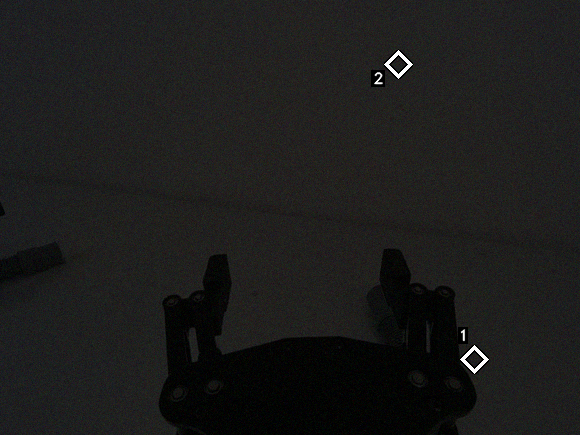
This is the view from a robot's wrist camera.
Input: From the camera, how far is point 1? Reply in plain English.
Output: About 11.6 inches.
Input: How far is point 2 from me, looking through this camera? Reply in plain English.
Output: Somewhere near 14.5 inches.
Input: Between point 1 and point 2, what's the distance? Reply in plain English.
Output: Approximately 11.4 inches.
